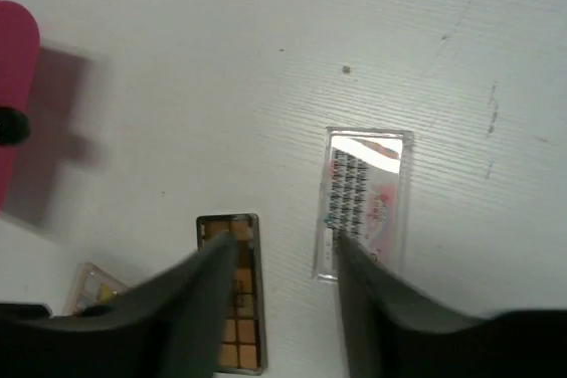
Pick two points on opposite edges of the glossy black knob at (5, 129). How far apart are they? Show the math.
True size: about 2.7 cm
Edges: (5, 108), (5, 145)
Apparent size = 145 - 108 = 37 px
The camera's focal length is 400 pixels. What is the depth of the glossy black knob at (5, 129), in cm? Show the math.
Distance = focal length * true size / apparent size = 400 * 2.7 / 37 = 29.2 cm
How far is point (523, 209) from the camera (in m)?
0.27
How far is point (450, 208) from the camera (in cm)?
28.1
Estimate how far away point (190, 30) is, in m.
0.34
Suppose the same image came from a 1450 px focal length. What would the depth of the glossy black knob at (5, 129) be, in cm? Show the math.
Distance = focal length * true size / apparent size = 1450 * 2.7 / 37 = 105.8 cm
